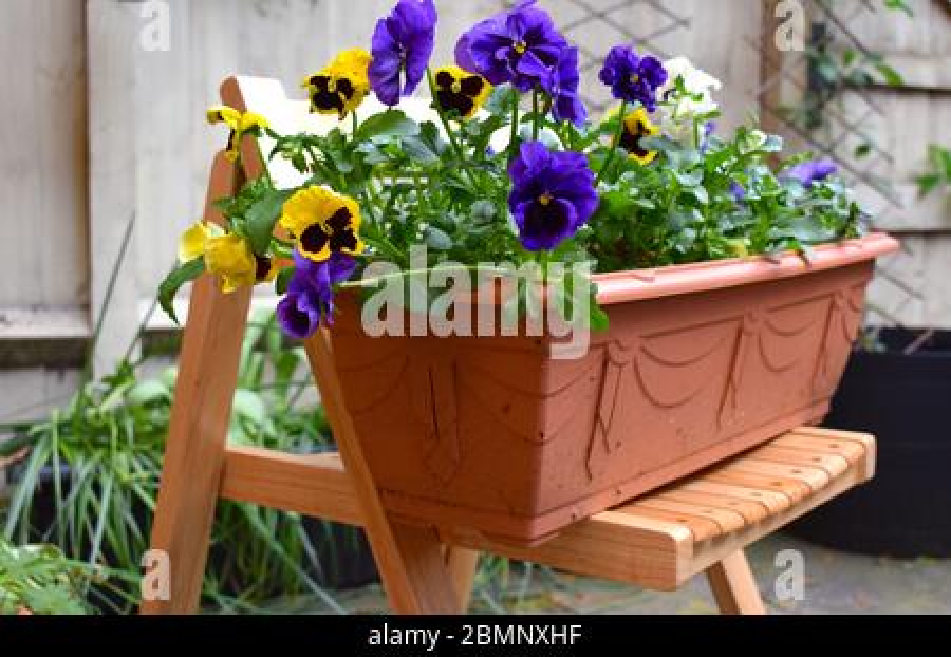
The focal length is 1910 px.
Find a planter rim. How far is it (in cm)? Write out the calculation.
Location: (736, 271)
Endpoints: (599, 292), (899, 246)
Apparent span = √((899 − 599)² + (292 − 246)²) = 304 px
Real span ≈ 22.5 cm
Distance from the camera = focal length × real span / apparent span = 1910 × 22.5 / 304 = 141.4 cm
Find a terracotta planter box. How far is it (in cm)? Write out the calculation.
Location: (611, 396)
Endpoints: (370, 459), (861, 311)
Apparent span = √((861 − 370)² + (459 − 311)²) = 513 px
Real span ≈ 36.4 cm
Distance from the camera = focal length × real span / apparent span = 1910 × 36.4 / 513 = 135.5 cm
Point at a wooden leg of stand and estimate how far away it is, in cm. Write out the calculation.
Location: (197, 432)
Endpoints: (172, 609), (231, 165)
Apparent span = √((231 − 172)² + (609 − 165)²) = 448 px
Real span ≈ 37.4 cm
Distance from the camera = focal length × real span / apparent span = 1910 × 37.4 / 448 = 159.5 cm
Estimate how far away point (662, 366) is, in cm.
140.8
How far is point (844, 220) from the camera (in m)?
1.671
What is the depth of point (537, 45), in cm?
128.4
